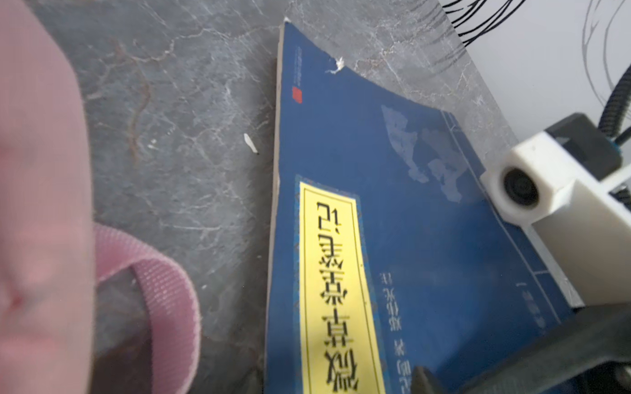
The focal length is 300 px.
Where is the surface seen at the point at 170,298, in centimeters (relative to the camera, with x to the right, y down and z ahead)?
(-4.0, 2.7, 8.8)

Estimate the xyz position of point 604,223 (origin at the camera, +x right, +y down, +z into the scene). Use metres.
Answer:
(0.120, 0.010, 0.116)

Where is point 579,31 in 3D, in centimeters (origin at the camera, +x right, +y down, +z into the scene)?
(30.1, -17.5, 32.6)

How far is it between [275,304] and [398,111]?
147 mm

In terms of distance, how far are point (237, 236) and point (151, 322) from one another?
3.6cm

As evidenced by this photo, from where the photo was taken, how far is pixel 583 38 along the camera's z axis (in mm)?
326

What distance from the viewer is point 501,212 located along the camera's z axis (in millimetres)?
157

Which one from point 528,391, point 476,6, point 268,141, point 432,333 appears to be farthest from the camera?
point 476,6

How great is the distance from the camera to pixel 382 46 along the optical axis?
0.767 feet

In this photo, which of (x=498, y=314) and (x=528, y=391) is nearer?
(x=528, y=391)

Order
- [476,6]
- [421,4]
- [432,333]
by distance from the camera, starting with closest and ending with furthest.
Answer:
[432,333] → [421,4] → [476,6]

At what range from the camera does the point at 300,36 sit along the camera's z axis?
17.0 centimetres

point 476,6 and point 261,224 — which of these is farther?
point 476,6

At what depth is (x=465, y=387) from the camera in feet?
0.315

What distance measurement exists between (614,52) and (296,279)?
16.95 inches

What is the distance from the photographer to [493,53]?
39.0 cm

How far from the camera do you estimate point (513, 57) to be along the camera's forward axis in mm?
377

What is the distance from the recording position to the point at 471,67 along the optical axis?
0.342 meters

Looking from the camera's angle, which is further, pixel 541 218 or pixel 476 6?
pixel 476 6

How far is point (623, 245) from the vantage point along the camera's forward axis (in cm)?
11.2

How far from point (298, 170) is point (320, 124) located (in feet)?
0.104

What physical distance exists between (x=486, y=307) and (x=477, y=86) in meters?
0.281

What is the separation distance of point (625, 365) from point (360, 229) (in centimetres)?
9.8
